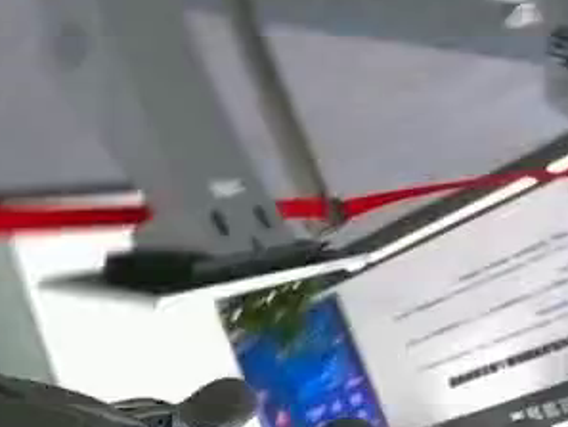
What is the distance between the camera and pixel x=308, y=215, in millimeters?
1867 mm or so.
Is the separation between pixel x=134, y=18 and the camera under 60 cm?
No
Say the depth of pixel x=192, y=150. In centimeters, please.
It's about 140.6 cm away.
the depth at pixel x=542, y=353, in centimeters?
Somewhere near 702.3 cm.
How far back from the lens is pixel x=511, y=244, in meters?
Estimated at 7.073 m.
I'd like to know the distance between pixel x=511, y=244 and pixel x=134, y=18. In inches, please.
239.4 in or so.
